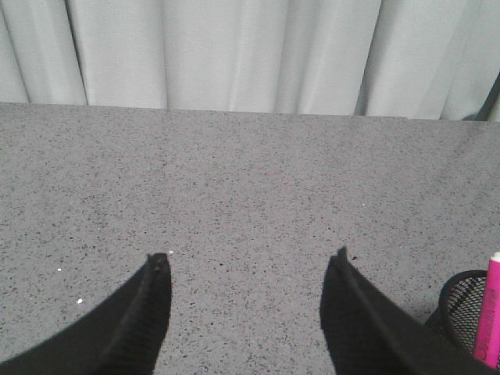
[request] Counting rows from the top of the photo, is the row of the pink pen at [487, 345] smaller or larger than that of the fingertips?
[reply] larger
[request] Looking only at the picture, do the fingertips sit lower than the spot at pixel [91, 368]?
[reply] no
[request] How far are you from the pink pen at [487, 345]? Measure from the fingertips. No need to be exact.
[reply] 8 inches
